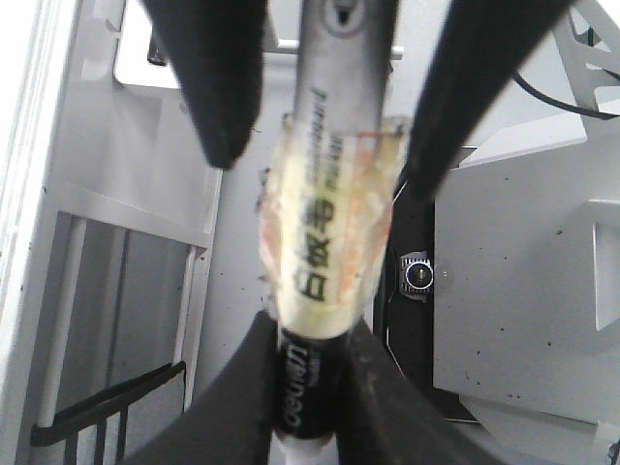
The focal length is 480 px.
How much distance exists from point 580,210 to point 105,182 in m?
0.458

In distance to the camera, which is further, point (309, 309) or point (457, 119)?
point (309, 309)

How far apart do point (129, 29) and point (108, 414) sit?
0.312 m

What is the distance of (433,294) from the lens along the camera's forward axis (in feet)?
2.780

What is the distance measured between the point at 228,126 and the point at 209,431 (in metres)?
0.044

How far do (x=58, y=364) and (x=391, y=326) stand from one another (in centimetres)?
66.9

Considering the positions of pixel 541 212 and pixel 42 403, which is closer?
pixel 42 403

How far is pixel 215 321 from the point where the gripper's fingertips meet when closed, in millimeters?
959

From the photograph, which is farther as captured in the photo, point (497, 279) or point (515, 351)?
point (497, 279)

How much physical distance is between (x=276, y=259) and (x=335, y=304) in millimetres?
14

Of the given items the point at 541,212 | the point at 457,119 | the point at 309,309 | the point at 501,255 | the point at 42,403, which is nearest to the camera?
the point at 457,119

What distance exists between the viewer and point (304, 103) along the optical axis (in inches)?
2.99

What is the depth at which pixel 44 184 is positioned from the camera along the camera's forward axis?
22.7 centimetres

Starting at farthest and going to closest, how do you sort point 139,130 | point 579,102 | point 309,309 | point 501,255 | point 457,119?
point 501,255 → point 579,102 → point 139,130 → point 309,309 → point 457,119

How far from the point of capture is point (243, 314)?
103.1 centimetres

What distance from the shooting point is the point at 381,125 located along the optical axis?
0.078m

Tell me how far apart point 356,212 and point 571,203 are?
51.2 cm

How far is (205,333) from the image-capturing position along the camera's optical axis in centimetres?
102.9

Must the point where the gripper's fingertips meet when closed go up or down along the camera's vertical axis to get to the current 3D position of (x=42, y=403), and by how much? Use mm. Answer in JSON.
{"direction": "down", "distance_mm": 92}

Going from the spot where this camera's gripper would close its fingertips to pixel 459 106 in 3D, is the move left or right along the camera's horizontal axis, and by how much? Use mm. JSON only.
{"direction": "right", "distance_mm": 20}

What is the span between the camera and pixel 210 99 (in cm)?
6.8

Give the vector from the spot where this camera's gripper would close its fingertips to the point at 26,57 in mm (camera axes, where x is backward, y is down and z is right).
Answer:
(-111, -106, -133)

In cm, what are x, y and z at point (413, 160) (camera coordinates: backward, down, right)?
(-7.0, -0.8, 1.5)

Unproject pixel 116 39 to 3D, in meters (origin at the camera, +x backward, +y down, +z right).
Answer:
(-0.380, -0.137, -0.153)

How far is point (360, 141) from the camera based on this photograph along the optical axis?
0.077 metres

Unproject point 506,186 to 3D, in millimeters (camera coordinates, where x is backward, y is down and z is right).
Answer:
(-634, -35, 258)

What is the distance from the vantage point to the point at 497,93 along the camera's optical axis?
0.061 metres
